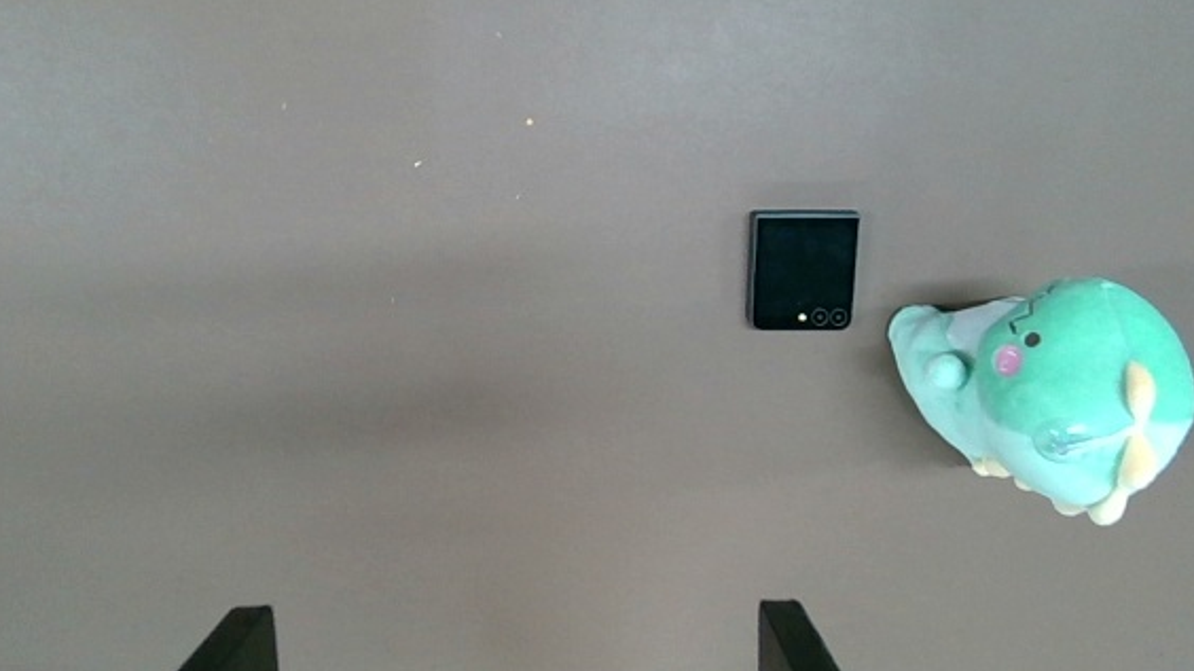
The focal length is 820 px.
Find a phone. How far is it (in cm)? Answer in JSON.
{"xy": [805, 269], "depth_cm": 57.3}
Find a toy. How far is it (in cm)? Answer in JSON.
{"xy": [1044, 394], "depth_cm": 42.7}
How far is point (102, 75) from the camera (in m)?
0.556
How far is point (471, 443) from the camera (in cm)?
61.1
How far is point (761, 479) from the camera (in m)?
0.613
